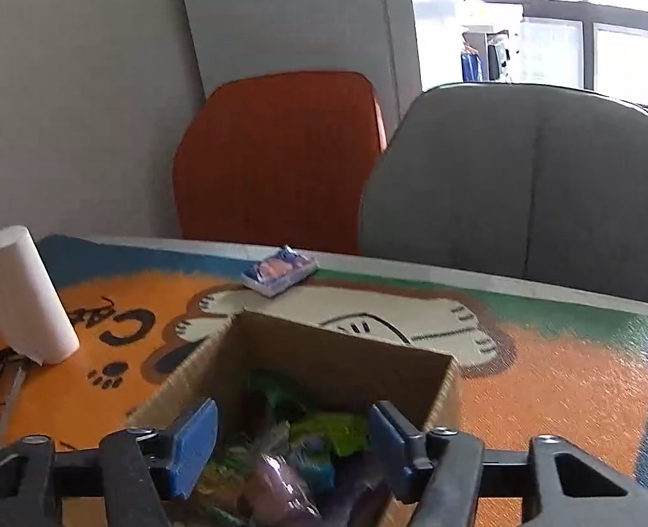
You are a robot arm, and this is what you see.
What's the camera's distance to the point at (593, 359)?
About 36.8 cm
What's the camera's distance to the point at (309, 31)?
About 89.1 cm
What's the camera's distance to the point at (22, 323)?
About 41.2 cm
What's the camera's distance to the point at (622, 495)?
About 6.3 cm
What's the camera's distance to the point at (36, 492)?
About 6.1 cm
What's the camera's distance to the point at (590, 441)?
About 29.8 cm
